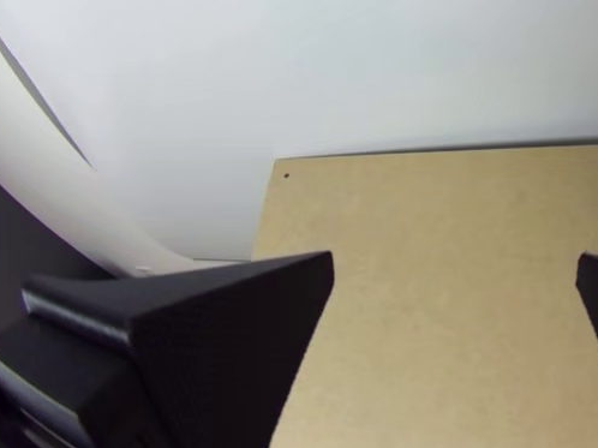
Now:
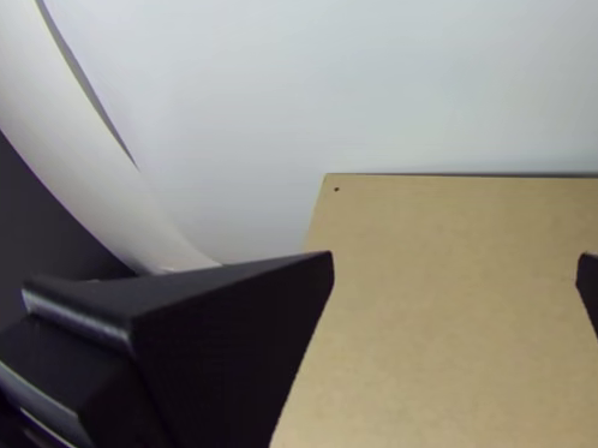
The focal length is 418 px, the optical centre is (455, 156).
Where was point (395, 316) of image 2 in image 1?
[353, 310]
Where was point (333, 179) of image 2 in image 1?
[282, 165]
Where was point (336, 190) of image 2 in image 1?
[286, 176]
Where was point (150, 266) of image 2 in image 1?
[127, 268]
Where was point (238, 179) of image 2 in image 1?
[190, 171]
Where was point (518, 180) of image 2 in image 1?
[479, 153]
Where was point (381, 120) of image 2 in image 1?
[325, 98]
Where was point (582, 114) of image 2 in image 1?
[545, 78]
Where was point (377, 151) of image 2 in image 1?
[326, 131]
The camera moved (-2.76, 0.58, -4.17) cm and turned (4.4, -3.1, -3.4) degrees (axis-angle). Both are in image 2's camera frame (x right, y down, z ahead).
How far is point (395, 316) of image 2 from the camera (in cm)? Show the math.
In image 1: (353, 310)
Lens distortion: too large to triangulate
Estimated depth: about 42.6 cm
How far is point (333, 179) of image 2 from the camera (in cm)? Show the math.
In image 1: (282, 165)
Lens distortion: too large to triangulate
Estimated depth: about 56.4 cm
